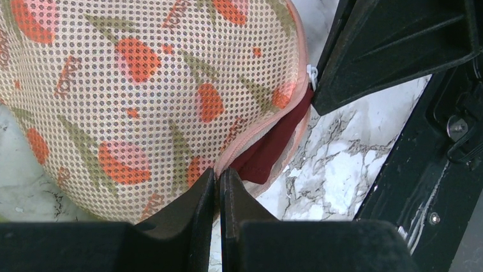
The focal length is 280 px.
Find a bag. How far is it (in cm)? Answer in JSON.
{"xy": [145, 75], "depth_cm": 14.2}
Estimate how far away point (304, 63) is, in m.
0.162
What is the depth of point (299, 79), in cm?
16.0
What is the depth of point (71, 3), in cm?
13.5
